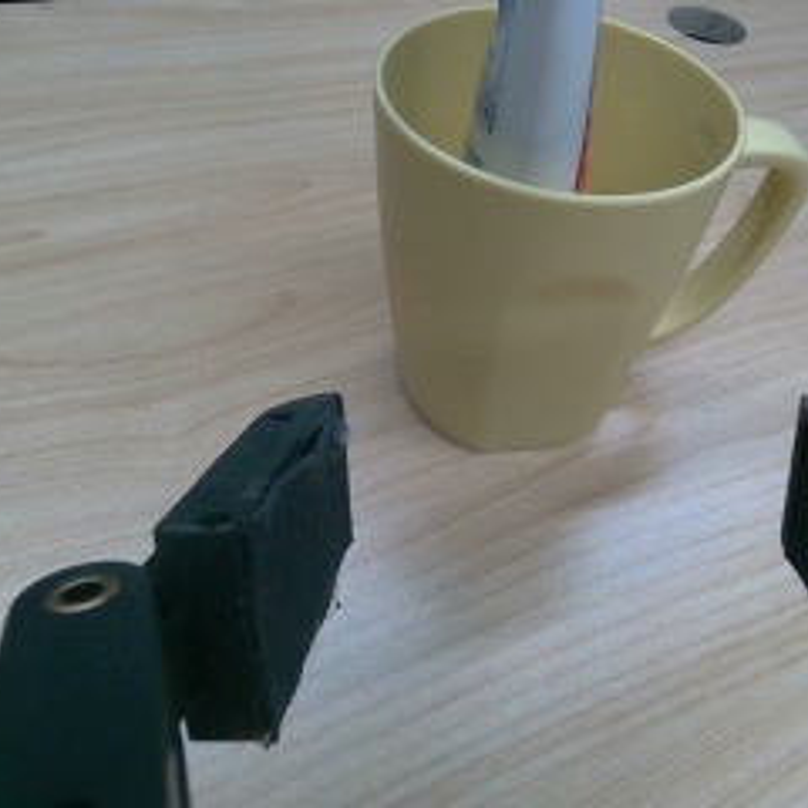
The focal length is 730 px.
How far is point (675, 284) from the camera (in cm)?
18.5
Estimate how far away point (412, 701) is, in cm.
17.8
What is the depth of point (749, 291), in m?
0.292
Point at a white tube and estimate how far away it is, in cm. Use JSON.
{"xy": [536, 82], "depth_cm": 13.6}
